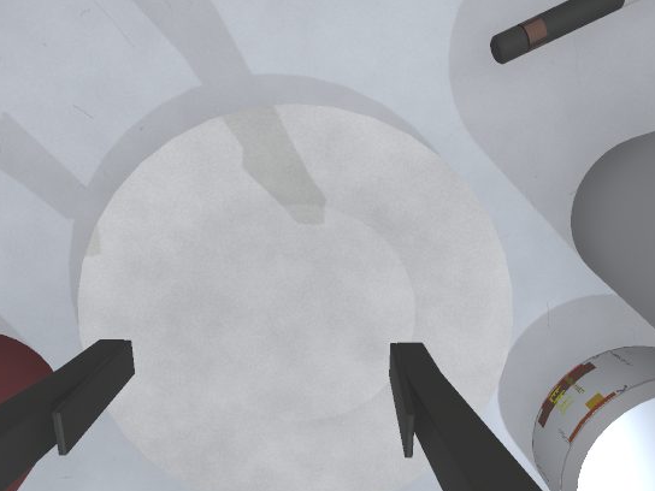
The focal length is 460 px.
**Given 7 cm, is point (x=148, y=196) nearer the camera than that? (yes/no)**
No

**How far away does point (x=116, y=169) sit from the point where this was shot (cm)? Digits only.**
18.4

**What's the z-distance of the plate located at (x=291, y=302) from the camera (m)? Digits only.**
0.191

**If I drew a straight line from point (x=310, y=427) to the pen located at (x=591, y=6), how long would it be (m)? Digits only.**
0.197

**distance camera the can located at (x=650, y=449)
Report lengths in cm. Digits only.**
17.2

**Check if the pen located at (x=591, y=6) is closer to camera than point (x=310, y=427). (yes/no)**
Yes

